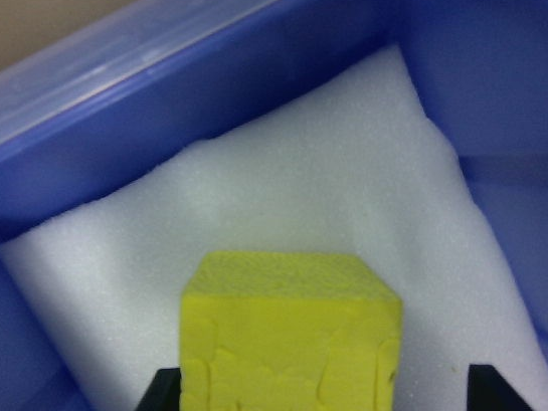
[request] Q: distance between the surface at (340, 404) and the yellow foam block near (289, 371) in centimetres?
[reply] 1.6 centimeters
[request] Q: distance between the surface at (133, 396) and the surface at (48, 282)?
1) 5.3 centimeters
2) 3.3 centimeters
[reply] 1) 5.3 centimeters
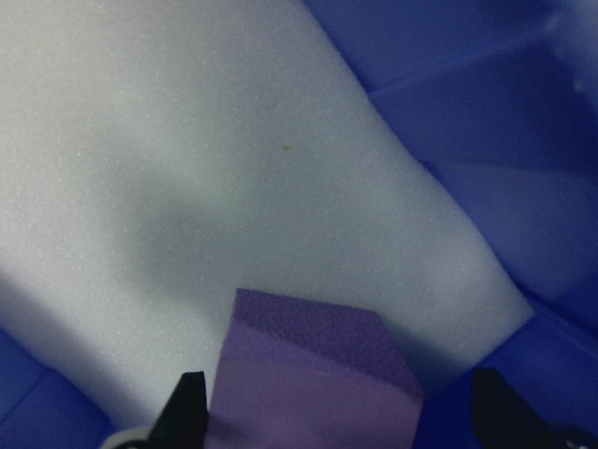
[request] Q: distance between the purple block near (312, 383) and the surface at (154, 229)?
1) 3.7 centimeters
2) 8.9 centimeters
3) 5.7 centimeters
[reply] 2) 8.9 centimeters
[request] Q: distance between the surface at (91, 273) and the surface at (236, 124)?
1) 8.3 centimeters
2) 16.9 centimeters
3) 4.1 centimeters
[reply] 1) 8.3 centimeters
